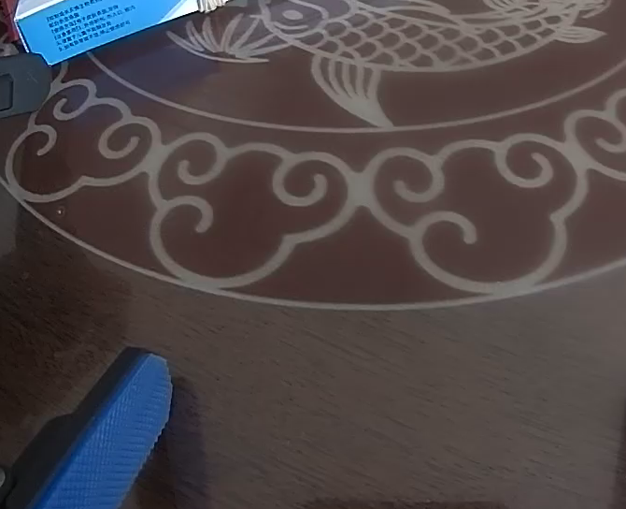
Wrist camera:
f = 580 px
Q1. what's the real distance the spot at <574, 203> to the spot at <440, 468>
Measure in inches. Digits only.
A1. 3

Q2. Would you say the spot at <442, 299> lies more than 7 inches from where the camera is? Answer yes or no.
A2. no

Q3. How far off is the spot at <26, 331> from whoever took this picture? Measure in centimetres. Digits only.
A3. 14

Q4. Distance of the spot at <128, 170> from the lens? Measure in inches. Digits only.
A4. 6

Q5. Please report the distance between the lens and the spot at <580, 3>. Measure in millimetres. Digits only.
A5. 170

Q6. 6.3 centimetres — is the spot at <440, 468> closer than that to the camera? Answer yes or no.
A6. no

